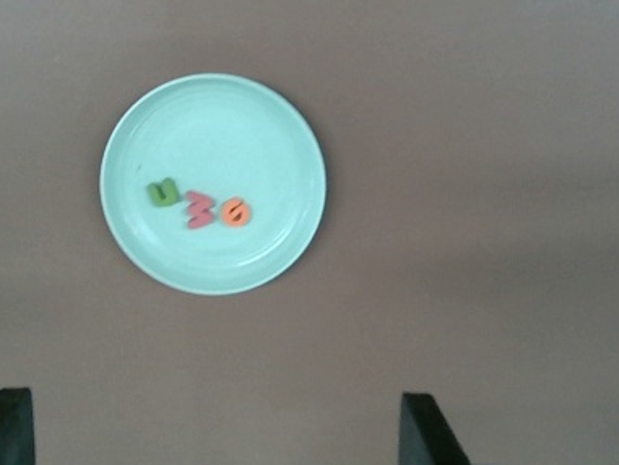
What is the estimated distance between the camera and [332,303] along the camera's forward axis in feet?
2.00

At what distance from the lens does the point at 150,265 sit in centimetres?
57.5

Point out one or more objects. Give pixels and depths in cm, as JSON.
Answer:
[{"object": "green plate", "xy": [213, 119], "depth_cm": 55.0}]

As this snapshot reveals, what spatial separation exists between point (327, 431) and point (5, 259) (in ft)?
1.18

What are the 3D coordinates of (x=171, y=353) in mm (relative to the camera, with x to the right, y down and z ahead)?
(-136, 118, 620)

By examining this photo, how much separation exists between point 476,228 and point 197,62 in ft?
0.97

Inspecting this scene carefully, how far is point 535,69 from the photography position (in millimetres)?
554

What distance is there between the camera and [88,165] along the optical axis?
564mm

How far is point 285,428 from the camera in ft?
2.12

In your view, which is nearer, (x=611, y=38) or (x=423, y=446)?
(x=423, y=446)

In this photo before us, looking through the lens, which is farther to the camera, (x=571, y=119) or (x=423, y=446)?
(x=571, y=119)

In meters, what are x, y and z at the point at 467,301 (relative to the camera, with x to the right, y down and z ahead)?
(0.148, 0.064, 0.614)

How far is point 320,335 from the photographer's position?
2.031 ft

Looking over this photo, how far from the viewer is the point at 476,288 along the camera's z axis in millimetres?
610

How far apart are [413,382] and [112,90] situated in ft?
1.31

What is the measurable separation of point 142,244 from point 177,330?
96 millimetres

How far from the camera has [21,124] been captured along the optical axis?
1.808 ft

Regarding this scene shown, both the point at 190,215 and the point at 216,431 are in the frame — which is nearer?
the point at 190,215
